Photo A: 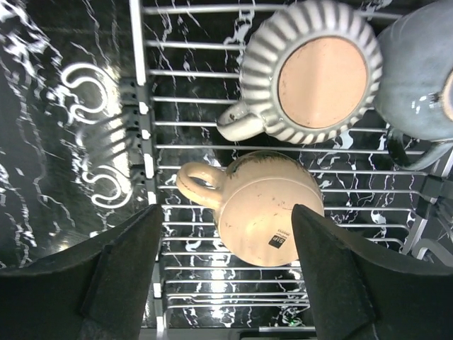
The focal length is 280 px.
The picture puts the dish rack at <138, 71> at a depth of 21.9 centimetres.
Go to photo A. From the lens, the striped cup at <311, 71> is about 17.5 centimetres away.
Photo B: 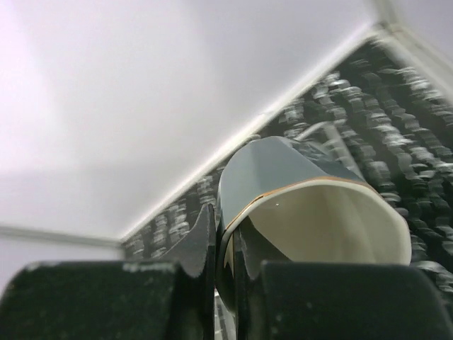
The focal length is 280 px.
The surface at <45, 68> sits 54.4 centimetres from the camera.
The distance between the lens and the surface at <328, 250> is 17.6 centimetres.
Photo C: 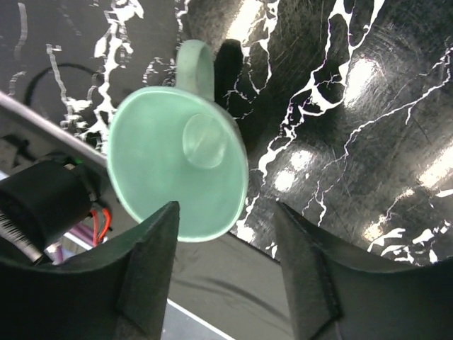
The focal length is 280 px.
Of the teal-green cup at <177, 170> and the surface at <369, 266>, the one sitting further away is the teal-green cup at <177, 170>.
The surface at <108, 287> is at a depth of 6.3 centimetres.
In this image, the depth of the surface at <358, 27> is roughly 15.4 centimetres.
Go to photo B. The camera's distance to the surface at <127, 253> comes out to 109.2 centimetres.
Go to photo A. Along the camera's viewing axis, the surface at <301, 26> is 17.0 centimetres out.
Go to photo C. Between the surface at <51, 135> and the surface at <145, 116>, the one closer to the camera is the surface at <145, 116>.
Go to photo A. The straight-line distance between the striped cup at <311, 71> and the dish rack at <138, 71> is 13.3 centimetres.
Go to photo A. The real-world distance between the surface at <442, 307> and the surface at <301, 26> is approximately 16.6 centimetres.
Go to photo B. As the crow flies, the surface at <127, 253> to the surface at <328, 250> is 106.3 centimetres.
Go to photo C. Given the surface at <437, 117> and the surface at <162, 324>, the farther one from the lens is the surface at <437, 117>.
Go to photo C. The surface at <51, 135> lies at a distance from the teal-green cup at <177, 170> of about 13.4 centimetres.
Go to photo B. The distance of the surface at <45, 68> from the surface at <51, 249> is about 70.0 centimetres.
